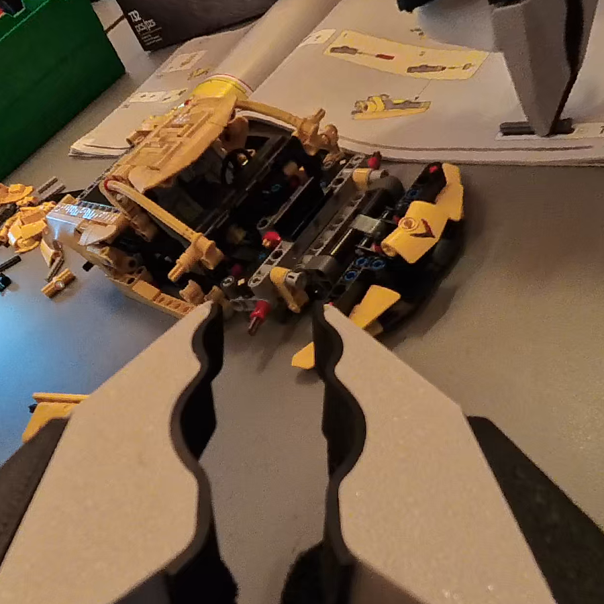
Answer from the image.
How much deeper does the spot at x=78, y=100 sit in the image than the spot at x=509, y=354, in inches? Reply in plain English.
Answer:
18.4 inches more distance.
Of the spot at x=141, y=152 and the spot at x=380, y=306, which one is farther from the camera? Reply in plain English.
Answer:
The spot at x=141, y=152 lies farther out.
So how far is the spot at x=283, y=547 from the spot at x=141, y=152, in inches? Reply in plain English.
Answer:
~8.2 inches
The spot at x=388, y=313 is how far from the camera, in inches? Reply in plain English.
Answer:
I'd estimate 8.7 inches.
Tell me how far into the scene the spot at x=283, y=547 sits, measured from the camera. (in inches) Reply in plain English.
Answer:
Close to 6.8 inches.
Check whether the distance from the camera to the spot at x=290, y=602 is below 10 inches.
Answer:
yep
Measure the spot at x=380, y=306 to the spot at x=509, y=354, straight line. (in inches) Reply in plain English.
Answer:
~1.9 inches
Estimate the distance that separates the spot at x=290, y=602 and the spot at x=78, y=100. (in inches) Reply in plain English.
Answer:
About 25.7 inches apart.
